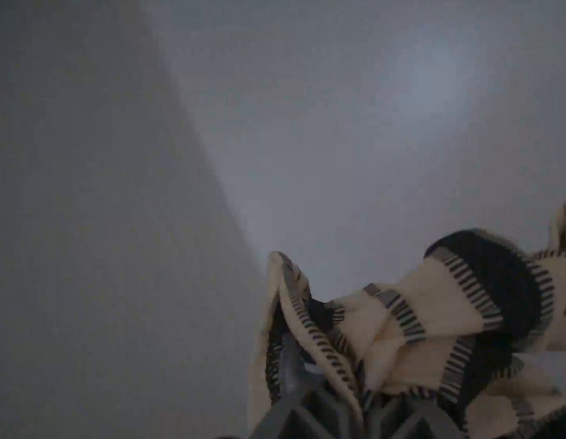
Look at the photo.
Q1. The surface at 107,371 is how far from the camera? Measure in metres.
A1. 0.231 m

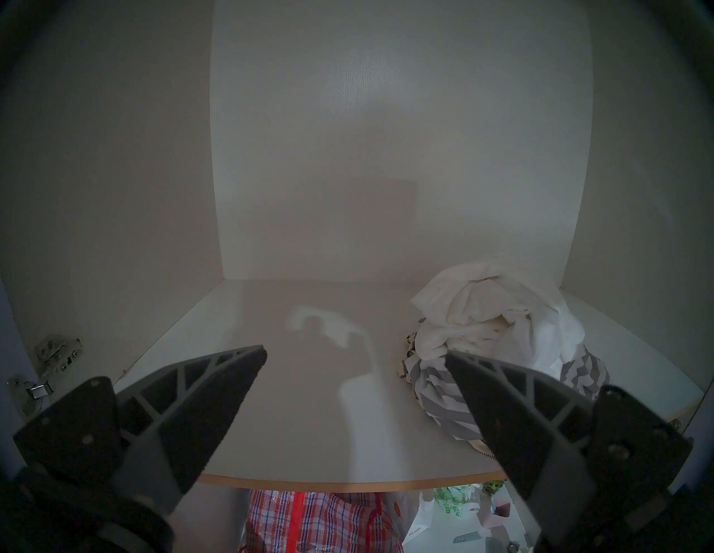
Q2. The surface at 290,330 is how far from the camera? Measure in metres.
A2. 0.482 m

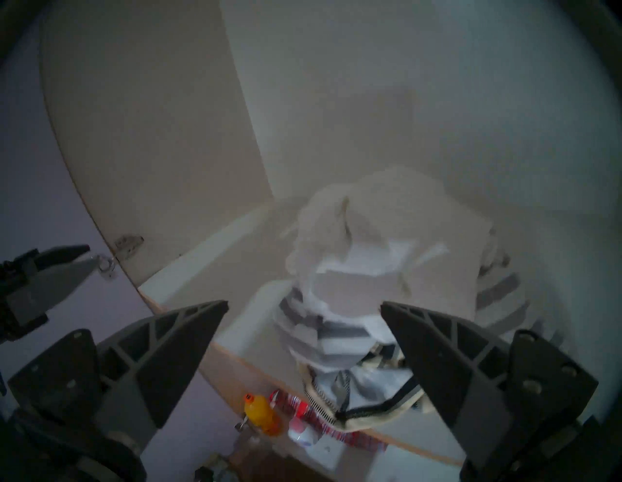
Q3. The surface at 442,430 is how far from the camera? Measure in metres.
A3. 0.165 m

